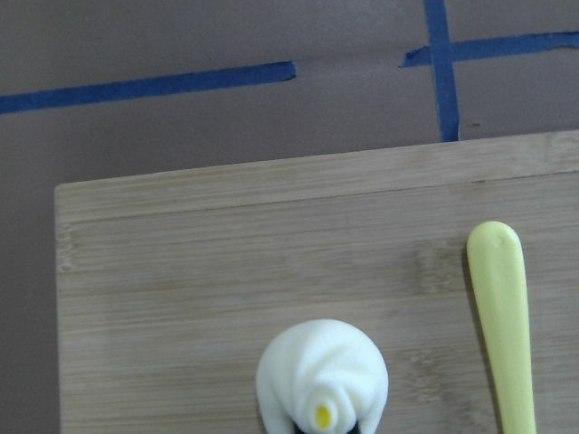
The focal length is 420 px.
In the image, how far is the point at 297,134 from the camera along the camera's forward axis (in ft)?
0.673

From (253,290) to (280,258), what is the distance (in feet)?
0.061

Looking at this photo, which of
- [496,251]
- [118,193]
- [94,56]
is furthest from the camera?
[94,56]

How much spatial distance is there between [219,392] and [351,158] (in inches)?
4.60

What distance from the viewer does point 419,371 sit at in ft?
0.570

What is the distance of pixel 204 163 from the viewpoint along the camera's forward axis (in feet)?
0.678

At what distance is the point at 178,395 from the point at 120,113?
0.456 feet

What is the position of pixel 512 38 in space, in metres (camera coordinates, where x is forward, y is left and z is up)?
(0.203, -0.108, 0.086)

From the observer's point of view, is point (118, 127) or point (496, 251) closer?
point (496, 251)

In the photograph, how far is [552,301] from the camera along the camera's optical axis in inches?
6.80

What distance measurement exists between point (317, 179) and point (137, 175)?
8.3 centimetres

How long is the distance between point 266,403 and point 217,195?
8.9 cm

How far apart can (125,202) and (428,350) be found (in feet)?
0.485

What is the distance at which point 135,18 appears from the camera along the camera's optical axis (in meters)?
0.218

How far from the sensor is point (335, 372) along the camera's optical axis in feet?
0.486

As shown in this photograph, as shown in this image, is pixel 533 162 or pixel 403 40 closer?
pixel 533 162

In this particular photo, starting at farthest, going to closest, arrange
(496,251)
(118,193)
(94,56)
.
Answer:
(94,56), (118,193), (496,251)

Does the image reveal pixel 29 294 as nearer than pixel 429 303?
No

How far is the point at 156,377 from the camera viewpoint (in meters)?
0.182

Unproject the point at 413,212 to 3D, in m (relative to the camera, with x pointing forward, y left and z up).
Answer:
(0.182, -0.053, 0.002)

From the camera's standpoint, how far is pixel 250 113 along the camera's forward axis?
8.19 inches

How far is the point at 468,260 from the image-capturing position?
0.177m

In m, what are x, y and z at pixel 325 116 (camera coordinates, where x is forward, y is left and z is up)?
(0.205, -0.017, 0.049)
